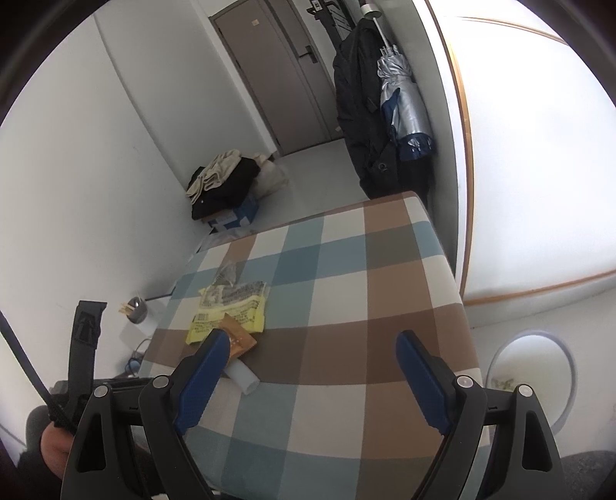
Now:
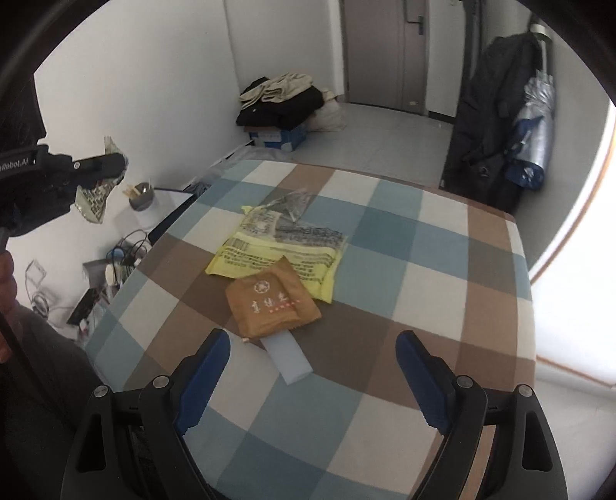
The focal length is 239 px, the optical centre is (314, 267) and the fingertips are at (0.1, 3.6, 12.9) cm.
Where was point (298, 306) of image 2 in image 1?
[241, 341]
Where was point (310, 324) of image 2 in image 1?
[250, 350]
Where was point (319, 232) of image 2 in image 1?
[248, 287]
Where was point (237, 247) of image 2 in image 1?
[201, 319]
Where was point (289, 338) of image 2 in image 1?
[240, 364]
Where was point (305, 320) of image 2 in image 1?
[246, 348]
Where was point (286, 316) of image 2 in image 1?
[235, 350]
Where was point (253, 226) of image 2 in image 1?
[207, 301]
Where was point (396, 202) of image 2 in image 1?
[303, 237]
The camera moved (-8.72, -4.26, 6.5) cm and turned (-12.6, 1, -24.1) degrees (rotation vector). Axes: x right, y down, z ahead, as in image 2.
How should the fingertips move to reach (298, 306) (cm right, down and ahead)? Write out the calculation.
Match in image 1: (241, 341)
Lens distortion: too large to triangulate
Depth by eye ≈ 18.5 cm
Right of the camera = (x − centre x) × depth / focal length = (298 − 314) × 18.5 / 239 = -1.2 cm
Down from the camera = (y − centre y) × depth / focal length = (306 − 267) × 18.5 / 239 = 3.0 cm
Offset = (right, down, depth) − fingertips = (-1.2, 3.0, 18.5) − (0.1, 3.6, 12.9) = (-1.3, -0.6, 5.6) cm
Would closing now pinch that exact spot? no
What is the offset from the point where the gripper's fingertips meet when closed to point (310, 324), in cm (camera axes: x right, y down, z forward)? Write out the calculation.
Match in image 1: (250, 350)
Lens distortion: too large to triangulate
Depth by eye ≈ 18.7 cm
Right of the camera = (x − centre x) × depth / focal length = (310 − 314) × 18.7 / 239 = -0.3 cm
Down from the camera = (y − centre y) × depth / focal length = (324 − 267) × 18.7 / 239 = 4.5 cm
Offset = (right, down, depth) − fingertips = (-0.3, 4.5, 18.7) − (0.1, 3.6, 12.9) = (-0.4, 0.9, 5.8) cm
Would closing now pinch that exact spot? no
